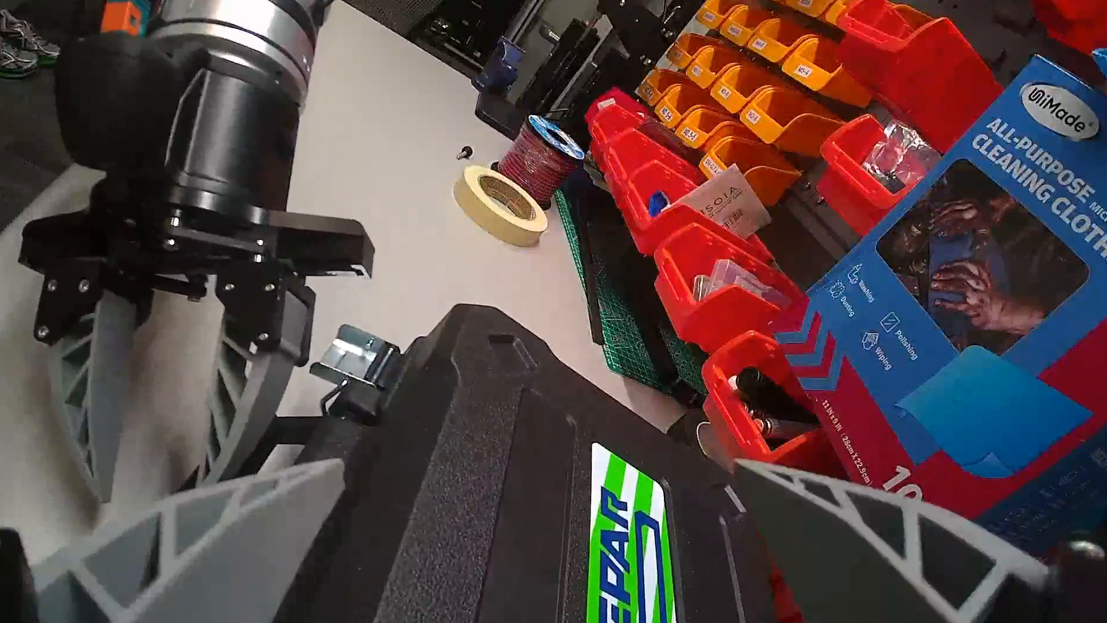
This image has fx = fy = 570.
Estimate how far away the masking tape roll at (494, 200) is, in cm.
63.3
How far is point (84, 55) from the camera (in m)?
0.15
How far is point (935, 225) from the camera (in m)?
0.31
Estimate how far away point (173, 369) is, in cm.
28.4
